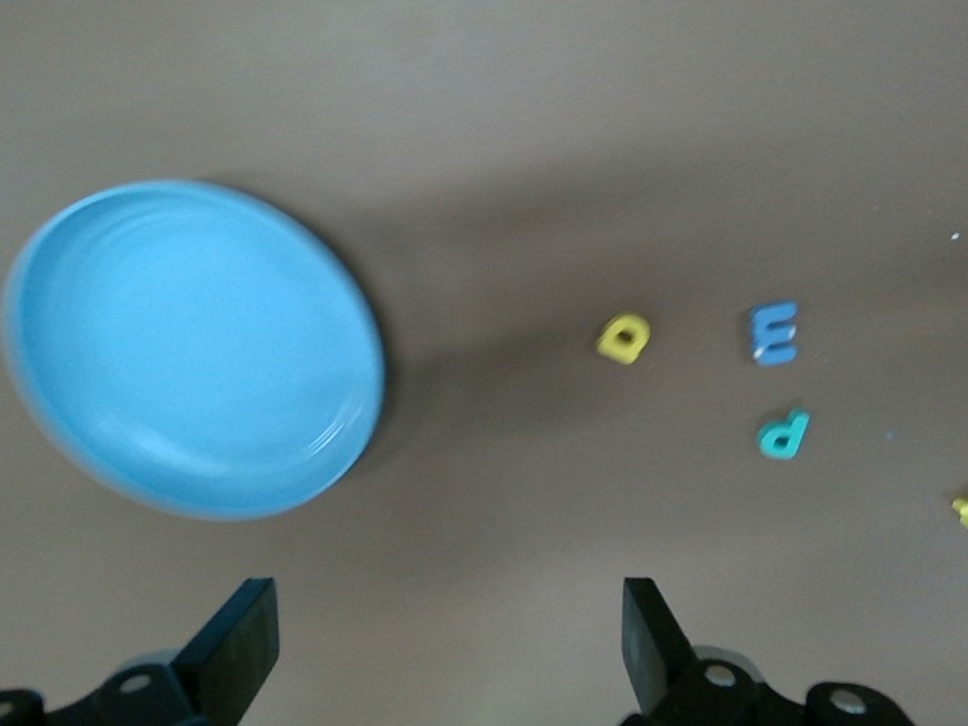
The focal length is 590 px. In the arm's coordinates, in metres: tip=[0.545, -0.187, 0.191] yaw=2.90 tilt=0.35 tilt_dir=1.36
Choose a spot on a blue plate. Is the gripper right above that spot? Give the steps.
Blue plate: at (192, 347)
Where the gripper would land: (465, 332)
Offset right in the picture ≈ -0.158 m
Offset up in the picture ≈ -0.002 m
Picture right, in the arm's axes = (cos(yaw), sin(yaw)) = (cos(2.90), sin(2.90)) = (-0.971, 0.239)
Picture up, in the arm's axes = (-sin(yaw), cos(yaw)) = (-0.239, -0.971)
Move = offset right × picture right + offset up × picture up = -0.158 × (-0.971, 0.239) + (-0.002) × (-0.239, -0.971) = (0.154, -0.036) m
New position = tip + move = (0.545, -0.187) + (0.154, -0.036) = (0.699, -0.223) m
Length of the move = √(0.154² + (-0.036)²) = 0.158 m
Lined up (within 0.02 m)? 0.158 ≥ 0.02, so no
